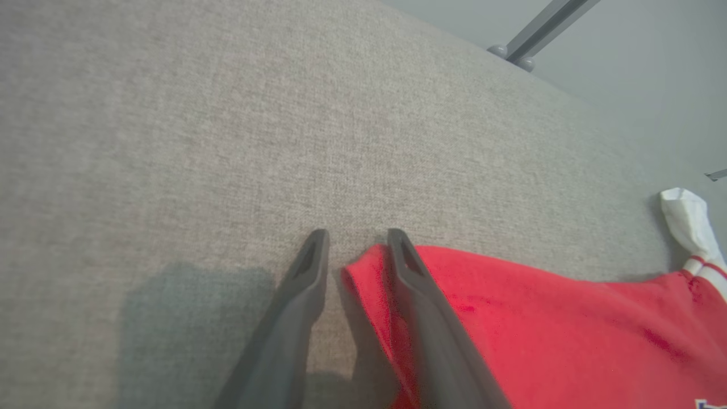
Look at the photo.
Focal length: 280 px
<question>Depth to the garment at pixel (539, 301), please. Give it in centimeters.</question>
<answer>12.5 centimeters</answer>
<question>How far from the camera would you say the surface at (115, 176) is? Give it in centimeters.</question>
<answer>7.9 centimeters</answer>
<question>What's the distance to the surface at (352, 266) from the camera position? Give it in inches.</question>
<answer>3.8 inches</answer>
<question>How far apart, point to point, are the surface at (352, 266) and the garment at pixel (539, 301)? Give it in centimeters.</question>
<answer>9.2 centimeters</answer>
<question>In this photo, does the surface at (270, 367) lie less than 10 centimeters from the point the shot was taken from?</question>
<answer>Yep</answer>
